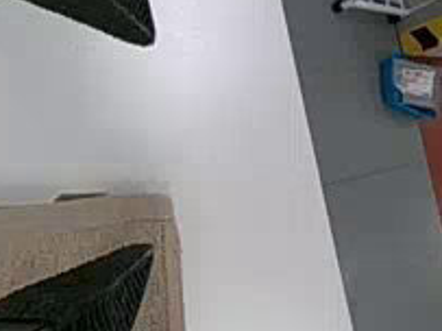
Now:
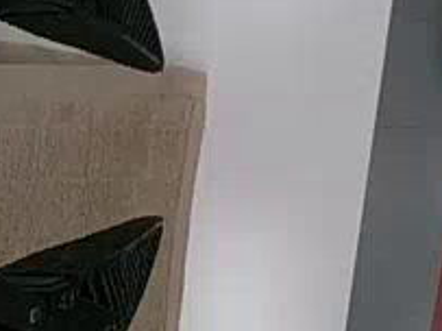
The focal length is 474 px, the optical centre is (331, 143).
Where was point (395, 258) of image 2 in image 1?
[410, 311]
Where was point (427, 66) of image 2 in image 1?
[367, 111]
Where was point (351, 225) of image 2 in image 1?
[307, 168]
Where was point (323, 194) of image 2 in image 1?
[261, 135]
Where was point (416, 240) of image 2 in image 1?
[424, 286]
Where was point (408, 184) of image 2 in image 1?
[393, 230]
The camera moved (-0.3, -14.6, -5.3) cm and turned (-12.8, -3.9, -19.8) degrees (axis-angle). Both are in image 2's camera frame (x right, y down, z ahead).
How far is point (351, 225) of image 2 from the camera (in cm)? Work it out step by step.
Match in image 1: (307, 168)
Lens distortion: small
With the camera's turn undone = (307, 168) rotated by (12.8, 3.9, 19.8) degrees = (350, 59)
Disparity in y = 59 - 225 = -166 px
Pixels from centre = 59 - 143 = -84 px
Depth = (focal length * move down - pixels from centre * move ahead) / disparity = (474 * (-14.6) - (-84) * (-5.3)) / (-166) = (-6920.4 - 445.2) / (-166) = -7365.6 / (-166) = 44.4 cm
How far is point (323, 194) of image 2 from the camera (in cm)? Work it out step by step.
Match in image 1: (261, 135)
Lens distortion: small
With the camera's turn undone = (261, 135) rotated by (12.8, 3.9, 19.8) degrees = (317, 11)
Disparity in y = 11 - 194 = -183 px
Pixels from centre = 11 - 143 = -132 px
Depth = (focal length * move down - pixels from centre * move ahead) / disparity = (474 * (-14.6) - (-132) * (-5.3)) / (-183) = (-6920.4 - 699.6) / (-183) = -7620 / (-183) = 41.6 cm
